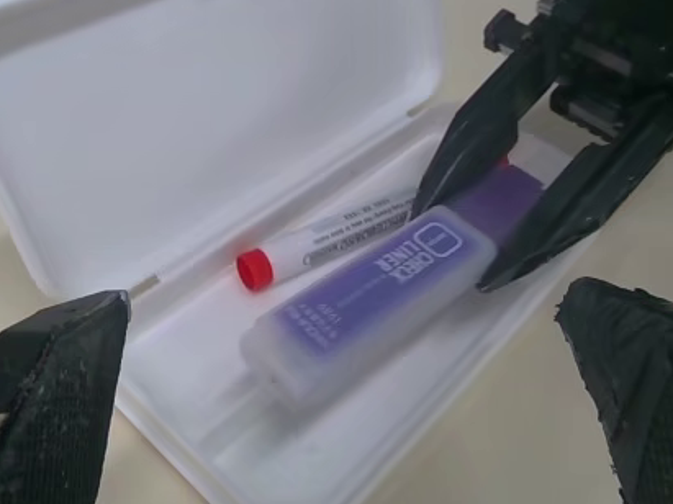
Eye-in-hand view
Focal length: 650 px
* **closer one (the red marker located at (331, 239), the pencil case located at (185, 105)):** the pencil case
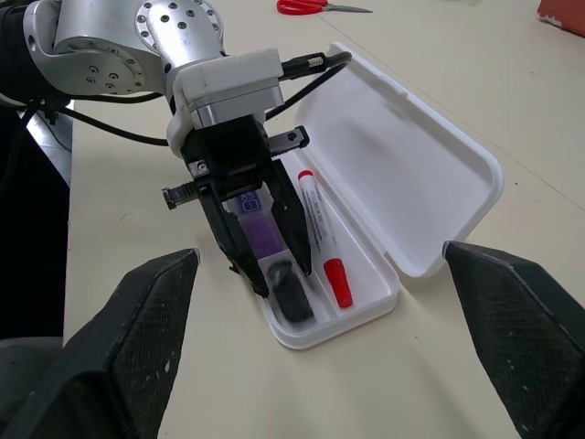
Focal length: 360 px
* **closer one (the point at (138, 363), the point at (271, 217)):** the point at (138, 363)
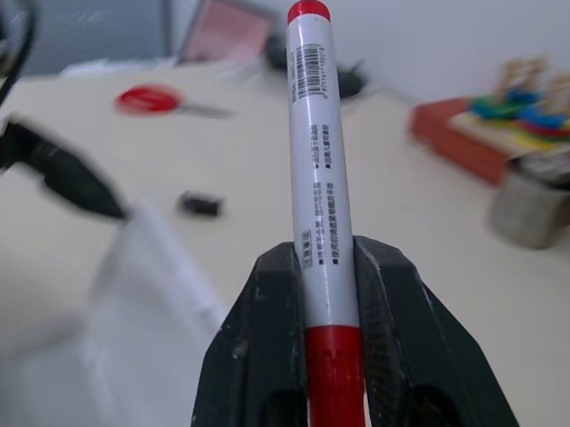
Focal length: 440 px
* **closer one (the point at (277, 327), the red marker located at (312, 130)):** the point at (277, 327)
